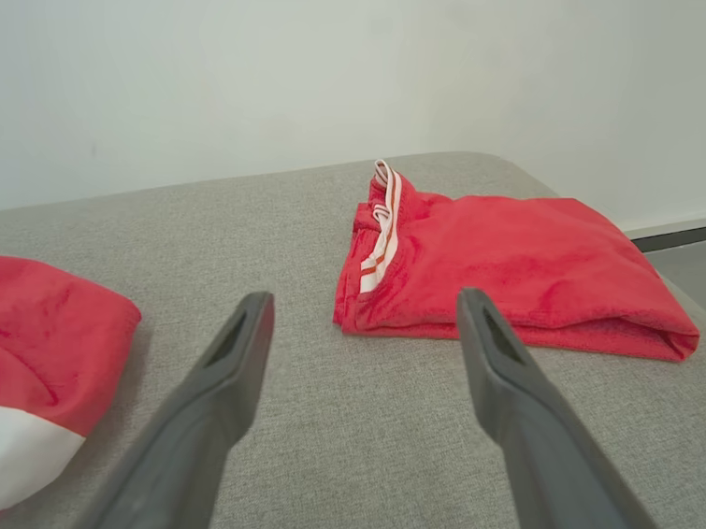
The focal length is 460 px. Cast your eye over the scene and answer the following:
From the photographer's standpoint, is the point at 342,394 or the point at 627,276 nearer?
the point at 342,394

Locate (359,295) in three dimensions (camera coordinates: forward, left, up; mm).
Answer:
(258, -4, -18)

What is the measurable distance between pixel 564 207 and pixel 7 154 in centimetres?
66.6

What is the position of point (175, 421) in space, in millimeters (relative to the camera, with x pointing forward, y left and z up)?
(73, 28, -25)

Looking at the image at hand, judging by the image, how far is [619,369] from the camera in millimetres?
254

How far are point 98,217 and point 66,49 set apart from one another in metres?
0.28

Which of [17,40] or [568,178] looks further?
[568,178]

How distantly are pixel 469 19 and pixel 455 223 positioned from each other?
42.4 cm

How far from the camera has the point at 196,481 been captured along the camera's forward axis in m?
0.07

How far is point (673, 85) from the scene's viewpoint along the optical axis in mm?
712

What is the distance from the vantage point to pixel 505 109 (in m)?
0.68

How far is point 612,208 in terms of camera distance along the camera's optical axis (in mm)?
831

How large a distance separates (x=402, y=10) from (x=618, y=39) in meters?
0.35

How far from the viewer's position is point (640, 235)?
0.88 m

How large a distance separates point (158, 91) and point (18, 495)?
52.3cm

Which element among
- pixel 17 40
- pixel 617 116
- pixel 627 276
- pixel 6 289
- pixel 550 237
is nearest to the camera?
pixel 6 289

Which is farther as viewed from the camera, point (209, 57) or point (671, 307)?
point (209, 57)

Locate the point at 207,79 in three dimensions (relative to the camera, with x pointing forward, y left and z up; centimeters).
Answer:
(59.0, 18.8, 23.8)

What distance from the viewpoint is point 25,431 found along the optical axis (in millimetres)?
185

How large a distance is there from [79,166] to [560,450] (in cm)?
69.8

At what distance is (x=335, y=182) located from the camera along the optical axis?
1.514 feet

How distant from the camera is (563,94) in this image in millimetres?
687

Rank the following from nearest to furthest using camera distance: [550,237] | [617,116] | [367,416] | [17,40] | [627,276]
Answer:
[367,416]
[627,276]
[550,237]
[17,40]
[617,116]
